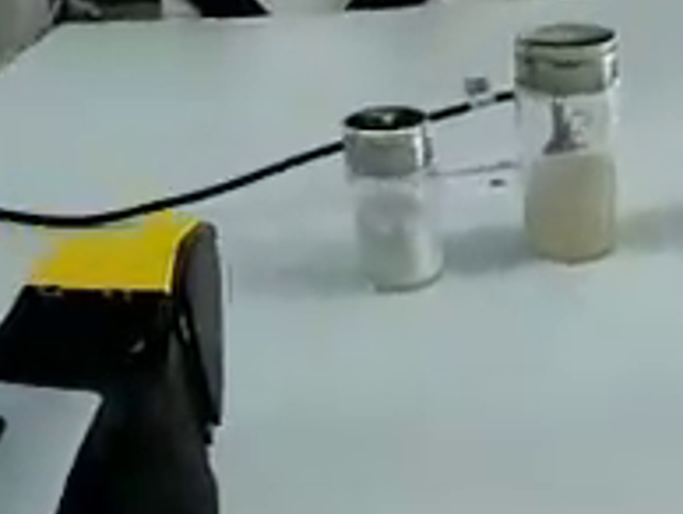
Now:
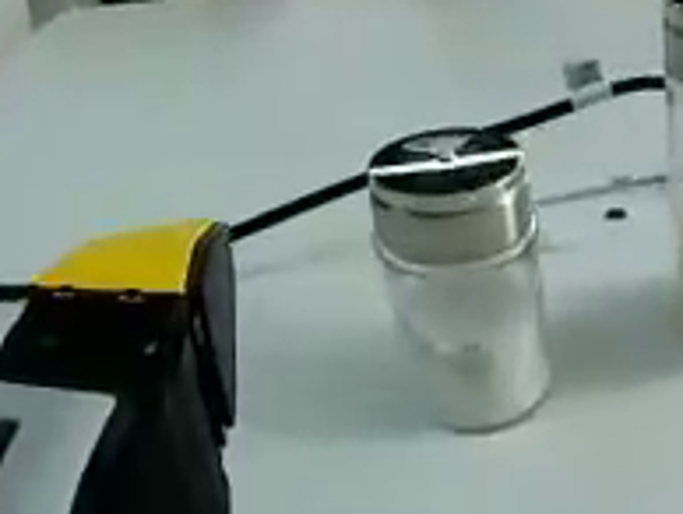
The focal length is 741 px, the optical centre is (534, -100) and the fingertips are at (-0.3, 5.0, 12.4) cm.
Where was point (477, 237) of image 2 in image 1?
[397, 171]
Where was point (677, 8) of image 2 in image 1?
[523, 47]
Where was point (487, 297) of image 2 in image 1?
[401, 211]
